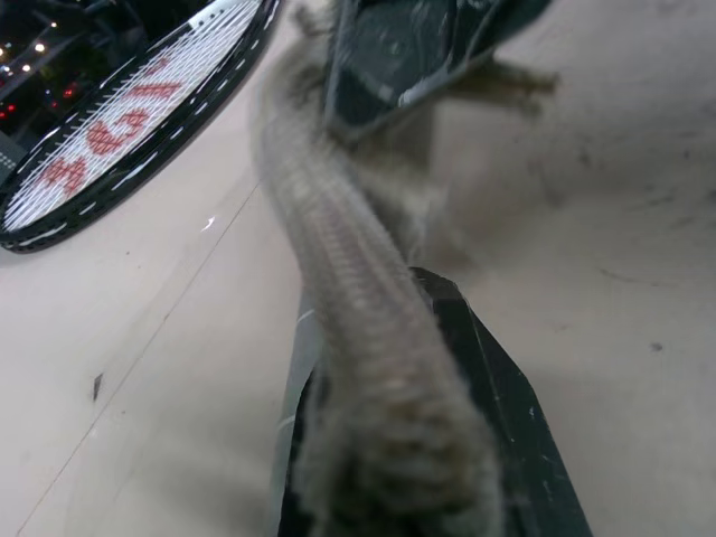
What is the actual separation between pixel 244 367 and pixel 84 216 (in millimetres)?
237

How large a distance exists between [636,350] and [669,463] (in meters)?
0.027

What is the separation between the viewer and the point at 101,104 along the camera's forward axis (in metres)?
0.470

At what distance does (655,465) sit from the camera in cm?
9.5

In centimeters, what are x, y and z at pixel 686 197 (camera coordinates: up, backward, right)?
(2.2, -12.8, 9.6)

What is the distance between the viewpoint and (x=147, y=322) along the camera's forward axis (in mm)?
219

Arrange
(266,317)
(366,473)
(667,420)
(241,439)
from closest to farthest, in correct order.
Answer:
1. (366,473)
2. (667,420)
3. (241,439)
4. (266,317)

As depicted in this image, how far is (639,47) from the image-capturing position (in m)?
0.173

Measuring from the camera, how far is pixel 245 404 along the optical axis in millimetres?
157

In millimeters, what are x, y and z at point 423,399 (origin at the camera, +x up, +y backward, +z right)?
(-21, -71, 10)

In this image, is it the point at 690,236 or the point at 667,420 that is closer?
the point at 667,420

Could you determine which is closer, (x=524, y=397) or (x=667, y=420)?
(x=524, y=397)

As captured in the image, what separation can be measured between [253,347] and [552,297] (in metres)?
0.109

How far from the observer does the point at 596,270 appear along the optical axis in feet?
0.415

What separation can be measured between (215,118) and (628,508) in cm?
35.3

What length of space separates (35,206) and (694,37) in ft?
1.488

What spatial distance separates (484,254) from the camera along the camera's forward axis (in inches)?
5.79

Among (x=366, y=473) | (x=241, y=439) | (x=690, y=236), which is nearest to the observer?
(x=366, y=473)

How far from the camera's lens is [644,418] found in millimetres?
100

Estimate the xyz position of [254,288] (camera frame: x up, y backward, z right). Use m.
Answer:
(-0.007, -0.195, -0.046)

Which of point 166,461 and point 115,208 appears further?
point 115,208

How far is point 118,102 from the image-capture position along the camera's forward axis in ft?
1.482

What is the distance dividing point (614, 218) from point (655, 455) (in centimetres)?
7.0
